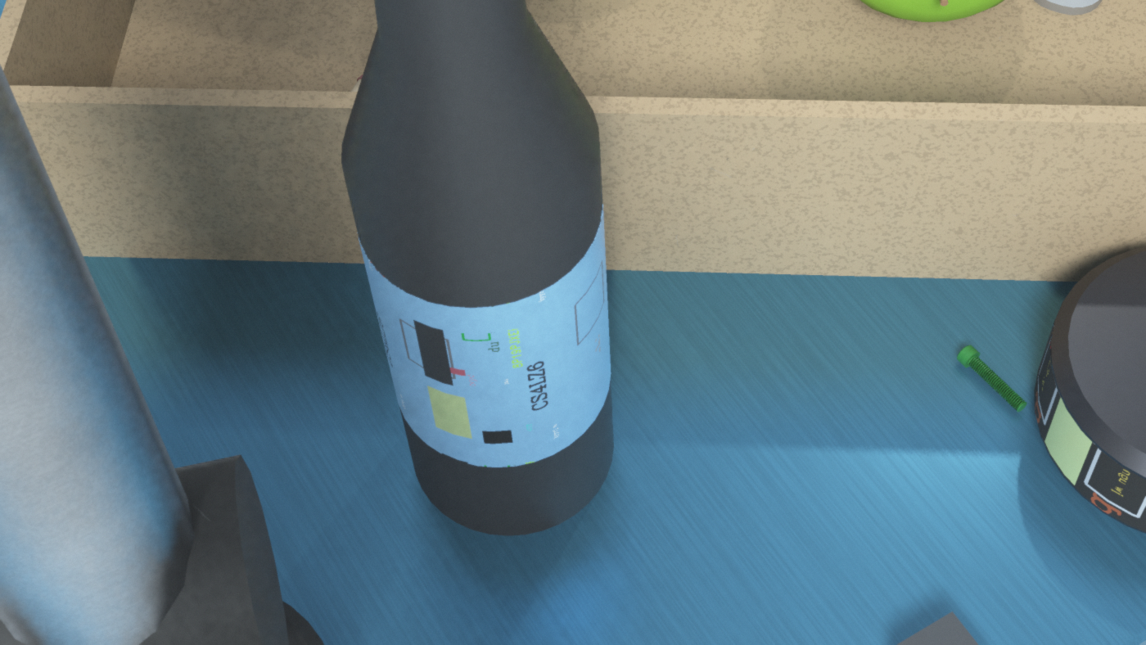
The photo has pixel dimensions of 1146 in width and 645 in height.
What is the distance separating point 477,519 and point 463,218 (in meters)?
0.138

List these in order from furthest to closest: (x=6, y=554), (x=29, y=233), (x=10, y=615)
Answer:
(x=10, y=615)
(x=6, y=554)
(x=29, y=233)

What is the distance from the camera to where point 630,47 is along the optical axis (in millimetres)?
598

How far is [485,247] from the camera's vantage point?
38.2cm

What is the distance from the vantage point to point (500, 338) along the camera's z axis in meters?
0.412

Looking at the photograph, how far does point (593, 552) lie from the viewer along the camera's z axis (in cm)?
49.2

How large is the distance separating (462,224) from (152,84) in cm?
25.7

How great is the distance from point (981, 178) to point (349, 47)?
229mm

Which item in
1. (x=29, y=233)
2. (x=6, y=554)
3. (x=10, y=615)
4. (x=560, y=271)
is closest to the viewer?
(x=29, y=233)

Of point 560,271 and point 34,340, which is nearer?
point 34,340

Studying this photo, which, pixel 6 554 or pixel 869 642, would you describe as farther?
pixel 869 642

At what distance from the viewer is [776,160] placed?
1.635 feet

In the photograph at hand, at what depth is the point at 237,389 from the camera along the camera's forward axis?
0.529 metres

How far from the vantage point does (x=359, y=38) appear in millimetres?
605

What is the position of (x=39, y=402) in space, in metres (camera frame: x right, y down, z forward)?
(-0.091, 0.014, 0.293)

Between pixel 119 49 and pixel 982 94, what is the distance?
0.298m

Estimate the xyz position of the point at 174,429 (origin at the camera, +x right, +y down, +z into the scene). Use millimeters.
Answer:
(-120, 32, 521)

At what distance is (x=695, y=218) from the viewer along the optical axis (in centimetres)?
52.4

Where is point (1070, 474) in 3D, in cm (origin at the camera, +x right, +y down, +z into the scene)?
(14.1, 4.3, 49.0)

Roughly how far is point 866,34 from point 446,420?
0.772 ft

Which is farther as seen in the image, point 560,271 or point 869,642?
point 869,642

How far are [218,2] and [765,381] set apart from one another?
24.7 centimetres

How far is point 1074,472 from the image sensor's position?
0.488 metres
